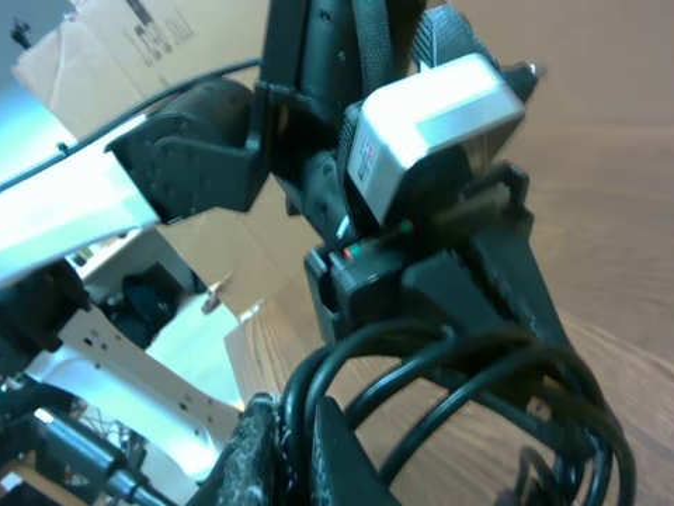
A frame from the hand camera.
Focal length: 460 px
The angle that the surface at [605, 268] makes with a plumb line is 90°.
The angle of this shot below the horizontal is 25°.
